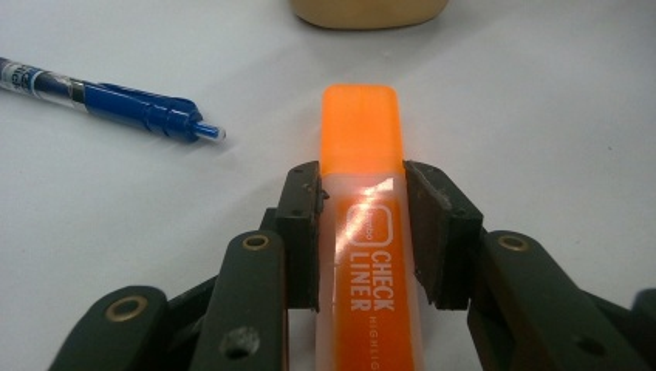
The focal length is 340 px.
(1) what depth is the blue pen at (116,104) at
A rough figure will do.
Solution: Roughly 12cm
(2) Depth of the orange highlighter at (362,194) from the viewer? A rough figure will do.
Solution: Roughly 8cm
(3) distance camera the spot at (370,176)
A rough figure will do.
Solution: Roughly 9cm
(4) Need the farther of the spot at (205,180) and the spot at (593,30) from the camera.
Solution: The spot at (593,30)
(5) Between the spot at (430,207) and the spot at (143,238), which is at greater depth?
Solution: The spot at (143,238)
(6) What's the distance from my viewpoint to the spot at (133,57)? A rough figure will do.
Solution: Roughly 15cm
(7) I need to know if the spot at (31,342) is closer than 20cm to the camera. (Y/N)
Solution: Y
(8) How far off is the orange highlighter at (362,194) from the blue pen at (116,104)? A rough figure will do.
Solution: Roughly 10cm
